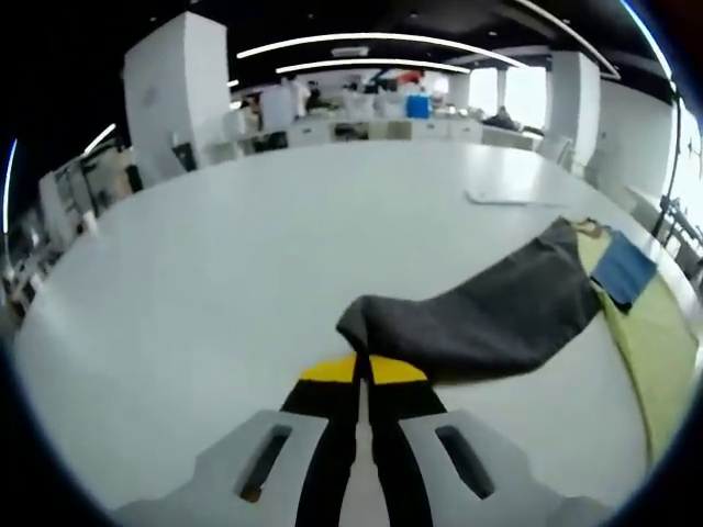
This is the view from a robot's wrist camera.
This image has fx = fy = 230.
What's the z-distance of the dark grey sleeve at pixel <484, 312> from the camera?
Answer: 181 millimeters.
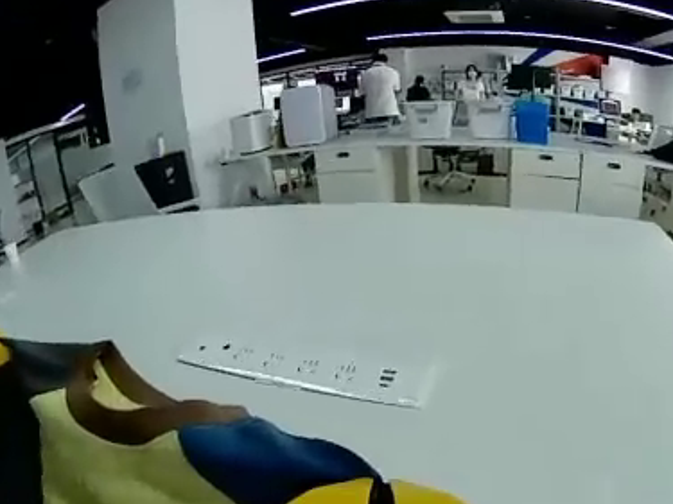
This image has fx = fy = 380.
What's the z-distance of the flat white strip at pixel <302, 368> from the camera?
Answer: 370 millimeters.
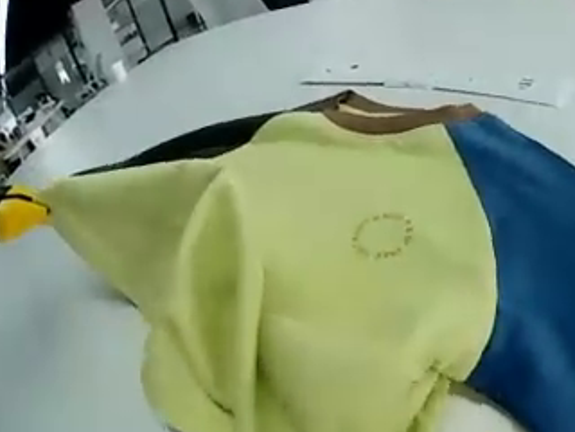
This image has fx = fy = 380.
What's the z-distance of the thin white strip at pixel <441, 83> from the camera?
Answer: 318 millimeters.
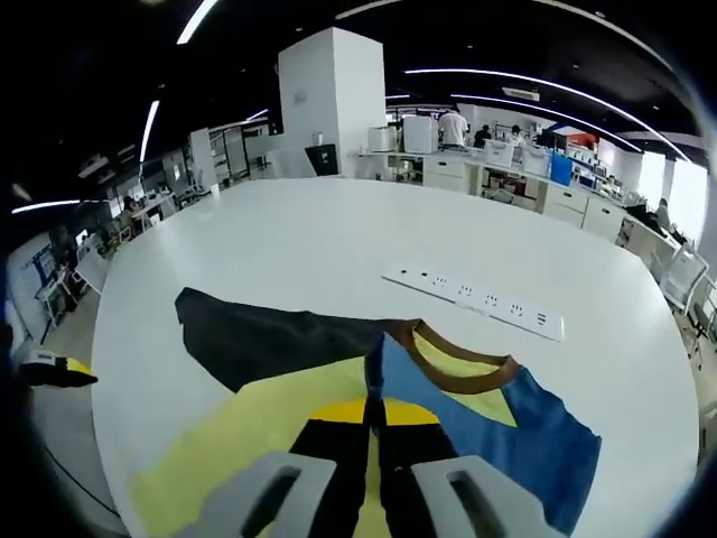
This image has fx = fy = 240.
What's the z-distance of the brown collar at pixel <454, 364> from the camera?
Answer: 232 millimeters.
